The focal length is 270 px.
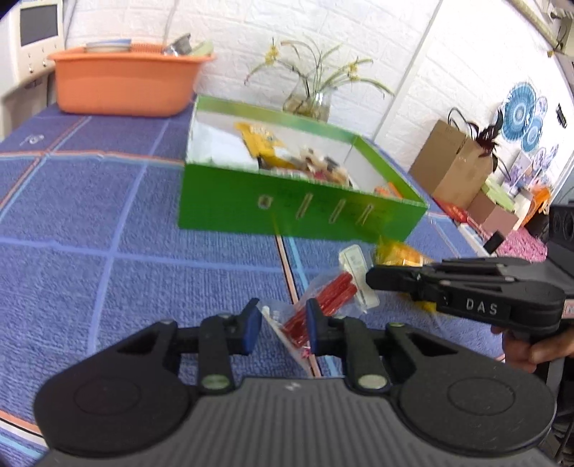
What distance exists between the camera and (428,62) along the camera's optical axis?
62.3 cm

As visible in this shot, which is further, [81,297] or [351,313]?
[351,313]

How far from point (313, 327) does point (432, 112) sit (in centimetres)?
92.1

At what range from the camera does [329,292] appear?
18.8cm

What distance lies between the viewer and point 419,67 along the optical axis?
0.64 metres

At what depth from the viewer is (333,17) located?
506 millimetres

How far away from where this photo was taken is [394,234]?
1.013ft

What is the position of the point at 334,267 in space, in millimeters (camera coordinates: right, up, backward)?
(39, -29, -263)

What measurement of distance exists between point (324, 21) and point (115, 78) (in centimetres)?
51.2

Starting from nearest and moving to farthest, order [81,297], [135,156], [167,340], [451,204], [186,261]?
[167,340]
[81,297]
[186,261]
[135,156]
[451,204]

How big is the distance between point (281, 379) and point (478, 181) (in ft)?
3.42

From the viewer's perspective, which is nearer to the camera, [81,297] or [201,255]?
[81,297]

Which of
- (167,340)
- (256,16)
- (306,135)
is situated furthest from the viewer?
(256,16)

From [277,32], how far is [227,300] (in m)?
0.64

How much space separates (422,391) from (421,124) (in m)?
0.94

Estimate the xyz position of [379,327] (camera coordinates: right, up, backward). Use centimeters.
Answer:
(7.5, -8.0, -22.5)

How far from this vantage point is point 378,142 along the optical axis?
0.80m

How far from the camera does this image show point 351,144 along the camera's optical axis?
1.463ft

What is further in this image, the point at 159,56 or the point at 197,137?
the point at 159,56

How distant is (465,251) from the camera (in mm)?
428

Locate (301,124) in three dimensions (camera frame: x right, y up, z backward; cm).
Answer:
(0.9, 18.0, -39.5)

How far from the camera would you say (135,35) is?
414mm

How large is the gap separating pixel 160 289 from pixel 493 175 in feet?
4.69
